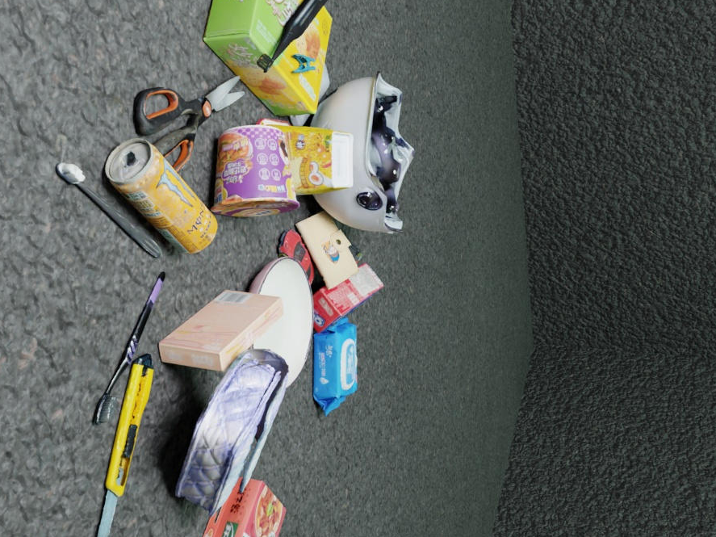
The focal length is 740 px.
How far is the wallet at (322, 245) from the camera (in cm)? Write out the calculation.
Opposite edges: (312, 215), (346, 280)
Real size ≈ 11.5 cm
Size in pixels = √((346 - 312)² + (280 - 215)²) = 73 px
Depth = focal length · real size / size in pixels = 740 · 11.5 / 73 = 116.6 cm
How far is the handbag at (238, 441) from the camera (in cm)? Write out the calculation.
Opposite edges: (265, 349), (200, 507)
Real size ≈ 19.6 cm
Size in pixels = √((265 - 200)² + (507 - 349)²) = 171 px
Depth = focal length · real size / size in pixels = 740 · 19.6 / 171 = 84.8 cm
